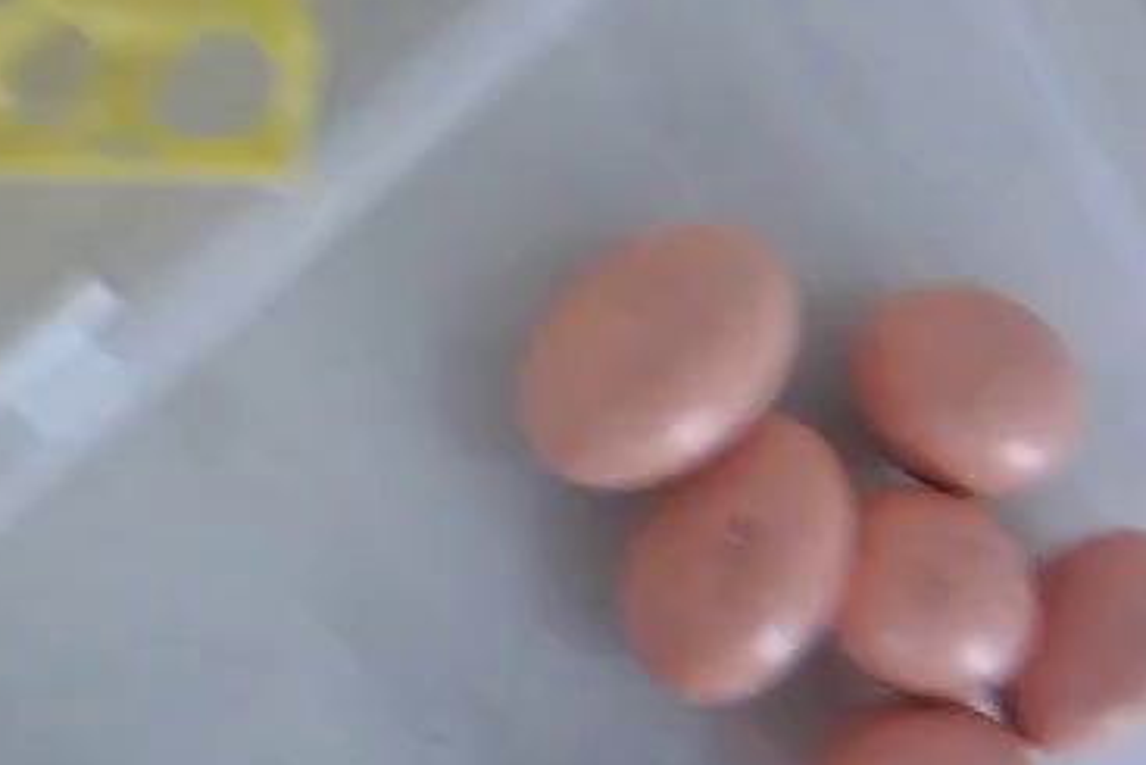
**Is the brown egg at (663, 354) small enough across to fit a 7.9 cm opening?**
Yes

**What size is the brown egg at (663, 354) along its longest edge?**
Maybe 5.9 cm.

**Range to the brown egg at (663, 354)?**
It's roughly 26.8 cm from the lens.

